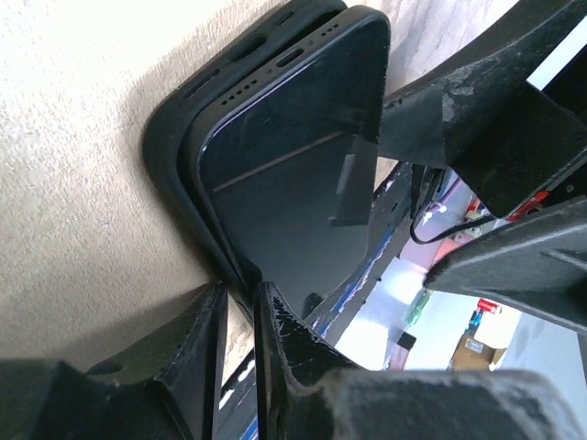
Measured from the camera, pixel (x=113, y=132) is 8.5 cm away.
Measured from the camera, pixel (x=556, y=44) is 17.0 cm away.
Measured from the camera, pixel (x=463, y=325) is 278.8 cm away.
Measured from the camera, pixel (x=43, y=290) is 8.5 cm away.
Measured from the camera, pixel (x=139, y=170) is 9.6 cm away.
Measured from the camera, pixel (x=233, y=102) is 9.4 cm away.
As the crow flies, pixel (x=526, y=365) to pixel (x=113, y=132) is 340.1 cm.
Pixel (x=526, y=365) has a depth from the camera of 286.6 cm.
